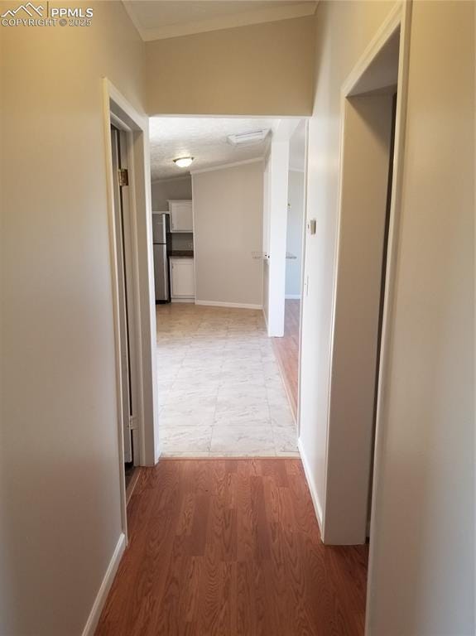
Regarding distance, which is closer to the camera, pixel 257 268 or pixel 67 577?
pixel 67 577

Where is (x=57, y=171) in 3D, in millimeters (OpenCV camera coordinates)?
(-518, -422, 1246)

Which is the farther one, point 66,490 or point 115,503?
point 115,503

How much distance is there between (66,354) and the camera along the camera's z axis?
1.31m

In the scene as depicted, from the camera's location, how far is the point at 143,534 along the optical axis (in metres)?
2.12

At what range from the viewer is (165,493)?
2.44 meters

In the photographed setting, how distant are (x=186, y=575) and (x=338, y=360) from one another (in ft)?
3.71

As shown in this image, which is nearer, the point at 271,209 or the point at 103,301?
the point at 103,301

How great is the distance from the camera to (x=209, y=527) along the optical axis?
85.3 inches

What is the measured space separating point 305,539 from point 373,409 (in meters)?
0.73

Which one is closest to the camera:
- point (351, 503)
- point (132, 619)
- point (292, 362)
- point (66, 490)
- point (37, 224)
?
point (37, 224)

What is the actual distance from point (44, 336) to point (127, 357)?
1361mm

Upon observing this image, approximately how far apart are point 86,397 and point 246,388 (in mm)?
2594

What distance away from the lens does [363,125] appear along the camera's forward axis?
5.53 ft

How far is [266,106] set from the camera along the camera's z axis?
2412 mm

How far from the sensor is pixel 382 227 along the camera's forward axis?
5.76ft

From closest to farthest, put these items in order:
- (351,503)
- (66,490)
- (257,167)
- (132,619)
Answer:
(66,490), (132,619), (351,503), (257,167)

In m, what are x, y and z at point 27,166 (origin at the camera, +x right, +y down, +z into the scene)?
(-0.52, -0.38, 1.08)

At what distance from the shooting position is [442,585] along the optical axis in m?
0.85

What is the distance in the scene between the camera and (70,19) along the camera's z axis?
1.32 metres

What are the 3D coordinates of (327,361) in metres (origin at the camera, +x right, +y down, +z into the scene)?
(0.42, 0.20, 2.02)

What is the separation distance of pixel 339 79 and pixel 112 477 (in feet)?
6.24

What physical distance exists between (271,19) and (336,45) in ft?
2.28
